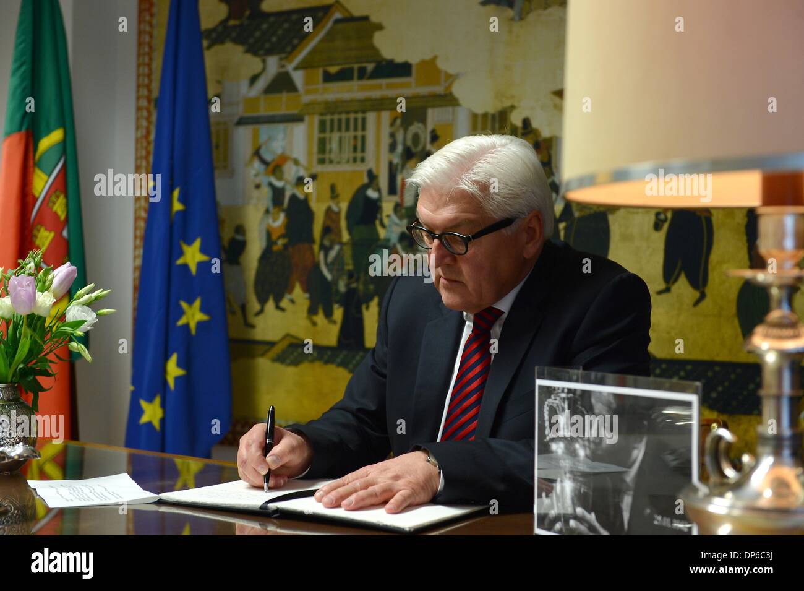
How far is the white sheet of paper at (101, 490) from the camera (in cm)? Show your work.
Opposite edges: (42, 500), (157, 495)
Actual size ≈ 26.5 cm
Size in pixels = √((157 - 42)² + (500 - 495)²) = 115 px
Focal length ≈ 860 px
Distance from the camera = focal length × actual size / size in pixels = 860 × 26.5 / 115 = 198.2 cm
